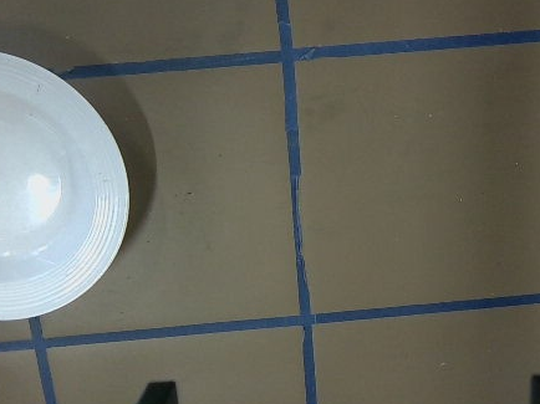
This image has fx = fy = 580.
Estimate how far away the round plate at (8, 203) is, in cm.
48.0
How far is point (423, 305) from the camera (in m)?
0.536
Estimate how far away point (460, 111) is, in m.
0.495
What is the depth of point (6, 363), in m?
0.531
